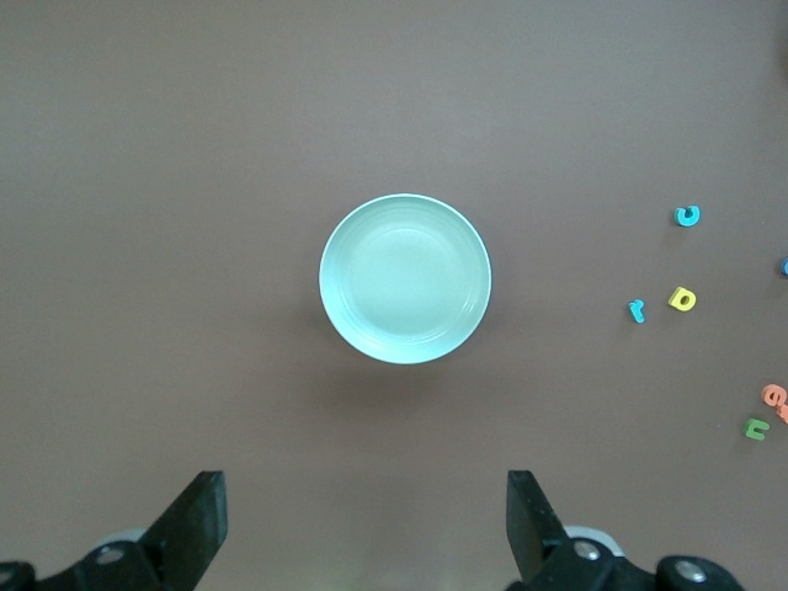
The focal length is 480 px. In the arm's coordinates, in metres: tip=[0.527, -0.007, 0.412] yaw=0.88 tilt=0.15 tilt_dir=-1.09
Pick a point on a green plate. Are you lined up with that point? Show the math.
Green plate: pixel (404, 280)
Where the gripper would land: (409, 274)
Error right in the picture ≈ -0.006 m
Error up in the picture ≈ -0.006 m
Picture right, in the arm's axes = (cos(yaw), sin(yaw)) = (cos(0.88), sin(0.88)) = (0.637, 0.771)
Picture up, in the arm's axes = (-sin(yaw), cos(yaw)) = (-0.771, 0.637)
Move = error right * picture right + error up * picture up = -0.006 * (0.637, 0.771) + (-0.006) * (-0.771, 0.637) = (0.001, -0.008) m
Target = tip + move = (0.527, -0.007) + (0.001, -0.008) = (0.528, -0.015) m
Length of the move = sqrt(0.001^2 + (-0.008)^2) = 0.008 m
Lined up (within 0.02 m)? 0.008 < 0.02, so yes
